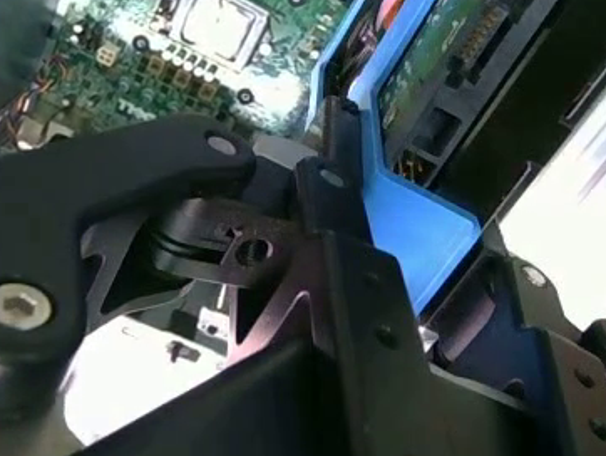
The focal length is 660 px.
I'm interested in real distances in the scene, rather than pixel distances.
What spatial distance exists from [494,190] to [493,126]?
13 mm

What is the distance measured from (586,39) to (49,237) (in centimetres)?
10.0

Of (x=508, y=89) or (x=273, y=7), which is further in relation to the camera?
(x=273, y=7)

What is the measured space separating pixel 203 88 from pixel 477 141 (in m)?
0.326

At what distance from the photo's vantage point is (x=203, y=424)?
0.230ft

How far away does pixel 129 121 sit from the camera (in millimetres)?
463

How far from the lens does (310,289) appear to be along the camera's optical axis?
92 mm

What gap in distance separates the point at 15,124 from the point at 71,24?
3.03 inches

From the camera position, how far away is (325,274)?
0.294ft

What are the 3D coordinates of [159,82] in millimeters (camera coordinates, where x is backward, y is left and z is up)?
(-445, 95, 96)

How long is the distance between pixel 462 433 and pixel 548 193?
17.27 inches

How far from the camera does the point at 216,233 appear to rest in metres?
0.106

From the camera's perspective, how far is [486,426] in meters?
0.086

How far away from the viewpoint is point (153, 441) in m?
0.066

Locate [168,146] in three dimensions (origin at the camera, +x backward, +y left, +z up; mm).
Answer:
(-103, 21, 13)

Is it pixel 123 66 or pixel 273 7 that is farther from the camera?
pixel 123 66

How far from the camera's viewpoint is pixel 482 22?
12.6 cm

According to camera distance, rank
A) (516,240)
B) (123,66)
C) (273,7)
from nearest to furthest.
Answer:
(273,7)
(123,66)
(516,240)

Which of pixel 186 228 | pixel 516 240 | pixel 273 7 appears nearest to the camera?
pixel 186 228

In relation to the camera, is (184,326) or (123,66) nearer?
(184,326)

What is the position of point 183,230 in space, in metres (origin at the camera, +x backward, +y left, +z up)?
(-0.104, 0.018, 0.000)

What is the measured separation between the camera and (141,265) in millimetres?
105

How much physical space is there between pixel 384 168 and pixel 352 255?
43 mm
